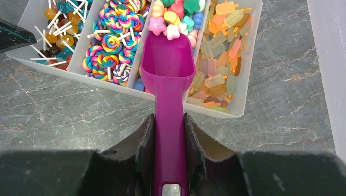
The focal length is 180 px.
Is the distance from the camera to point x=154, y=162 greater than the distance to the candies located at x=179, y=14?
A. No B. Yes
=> A.
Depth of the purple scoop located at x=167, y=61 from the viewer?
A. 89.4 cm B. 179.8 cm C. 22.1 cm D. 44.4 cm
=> C.
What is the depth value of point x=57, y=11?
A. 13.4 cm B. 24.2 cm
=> B.
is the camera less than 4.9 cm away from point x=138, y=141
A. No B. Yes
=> A.
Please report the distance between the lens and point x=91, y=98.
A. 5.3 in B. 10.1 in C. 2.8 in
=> B.
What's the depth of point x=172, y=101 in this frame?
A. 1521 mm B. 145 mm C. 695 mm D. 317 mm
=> B.
